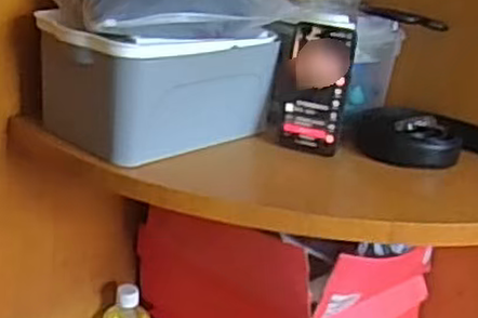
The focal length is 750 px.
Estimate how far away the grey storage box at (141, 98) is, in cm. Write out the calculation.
Edge pixels: (40, 82), (265, 108)
True span ≈ 26.7 cm
Apparent span = √((265 − 40)² + (108 − 82)²) = 226 px
Depth = focal length × true span ÷ apparent span = 750 × 26.7 ÷ 226 = 88.6 cm
